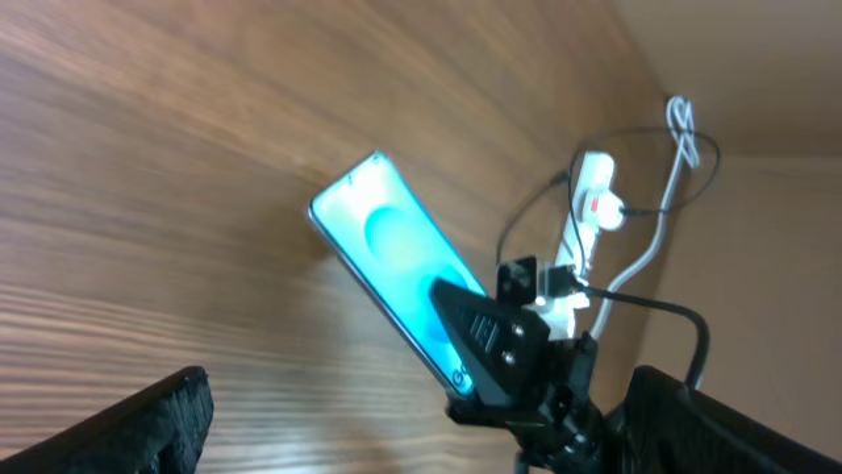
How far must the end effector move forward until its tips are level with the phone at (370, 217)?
Roughly 15.1 centimeters
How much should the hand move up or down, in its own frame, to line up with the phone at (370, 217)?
Down: 2.4 centimeters
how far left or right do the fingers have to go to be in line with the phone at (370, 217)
Left: 2.9 centimeters
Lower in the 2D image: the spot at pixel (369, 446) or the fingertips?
The spot at pixel (369, 446)
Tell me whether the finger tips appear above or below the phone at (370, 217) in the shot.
Below
